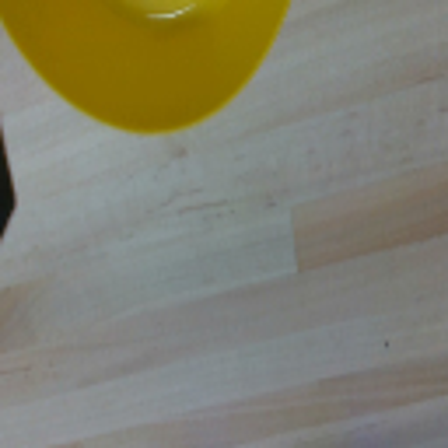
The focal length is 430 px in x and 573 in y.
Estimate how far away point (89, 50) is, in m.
0.177
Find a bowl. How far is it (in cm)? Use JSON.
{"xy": [166, 54], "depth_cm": 18.5}
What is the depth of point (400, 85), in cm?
20.7
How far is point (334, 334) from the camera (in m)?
0.276
